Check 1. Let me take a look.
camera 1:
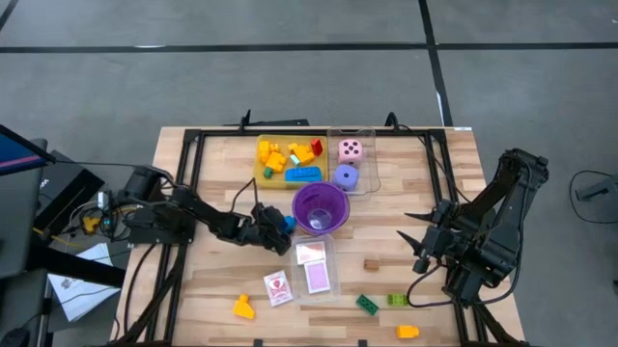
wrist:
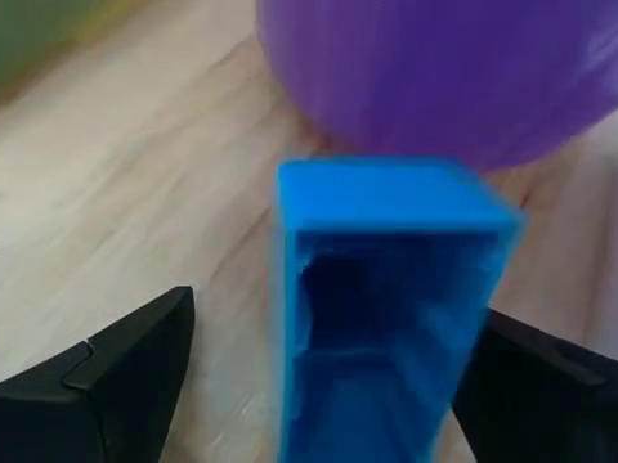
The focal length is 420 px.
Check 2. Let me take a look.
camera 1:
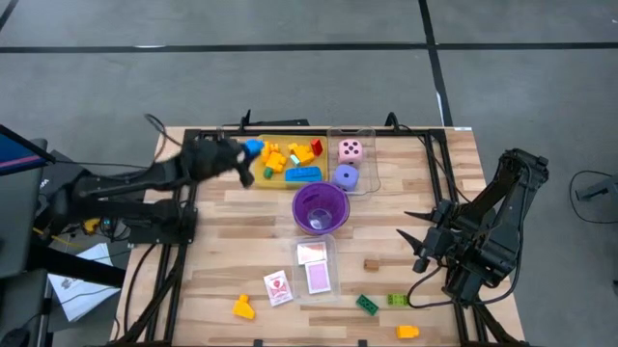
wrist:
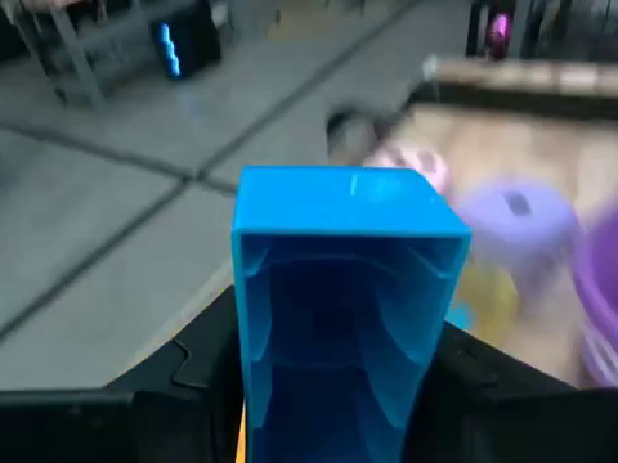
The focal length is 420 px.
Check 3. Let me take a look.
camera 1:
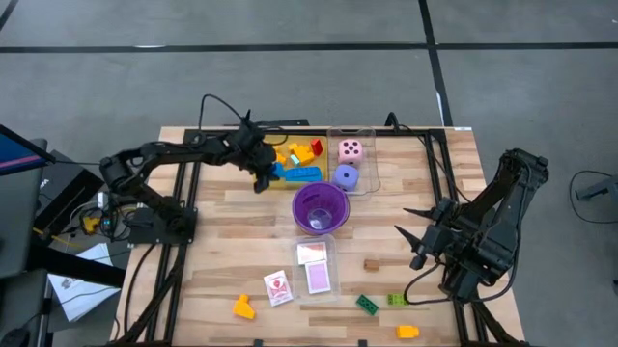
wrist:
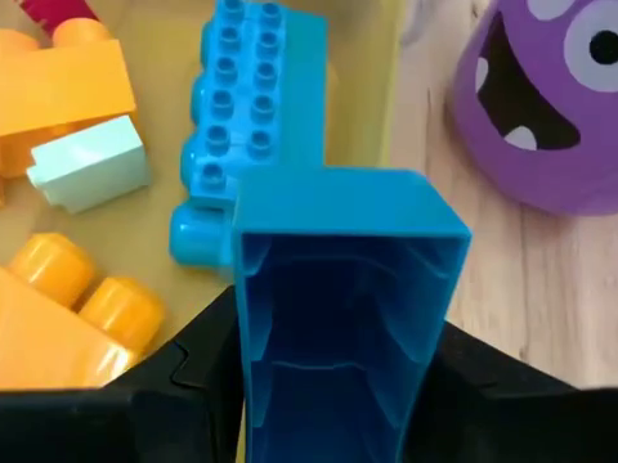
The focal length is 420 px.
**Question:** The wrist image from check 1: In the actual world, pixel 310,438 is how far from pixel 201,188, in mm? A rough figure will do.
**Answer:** 81 millimetres

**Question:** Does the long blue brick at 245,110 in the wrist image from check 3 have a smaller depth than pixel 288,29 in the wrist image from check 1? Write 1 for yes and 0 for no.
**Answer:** 0

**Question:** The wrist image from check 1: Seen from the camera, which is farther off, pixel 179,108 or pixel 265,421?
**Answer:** Pixel 179,108

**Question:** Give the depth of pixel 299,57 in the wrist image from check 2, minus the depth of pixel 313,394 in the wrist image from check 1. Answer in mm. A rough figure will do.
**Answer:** 3281 millimetres

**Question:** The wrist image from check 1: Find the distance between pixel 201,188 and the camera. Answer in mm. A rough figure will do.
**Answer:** 133 millimetres

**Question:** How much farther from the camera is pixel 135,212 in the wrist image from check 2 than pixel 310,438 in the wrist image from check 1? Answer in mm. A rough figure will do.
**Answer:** 1980 millimetres

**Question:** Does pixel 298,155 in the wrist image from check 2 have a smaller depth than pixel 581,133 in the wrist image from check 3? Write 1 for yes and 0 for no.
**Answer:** 0

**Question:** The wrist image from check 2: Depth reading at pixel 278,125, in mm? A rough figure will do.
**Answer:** 2553 millimetres

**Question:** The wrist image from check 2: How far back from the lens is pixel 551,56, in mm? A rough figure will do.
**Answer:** 2137 millimetres

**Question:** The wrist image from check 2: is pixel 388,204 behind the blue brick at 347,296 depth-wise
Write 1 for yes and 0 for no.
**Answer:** 0

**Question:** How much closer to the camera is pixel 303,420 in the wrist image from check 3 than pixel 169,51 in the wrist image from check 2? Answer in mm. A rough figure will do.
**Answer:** 3123 millimetres

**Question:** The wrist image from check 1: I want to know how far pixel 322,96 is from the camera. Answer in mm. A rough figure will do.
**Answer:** 113 millimetres

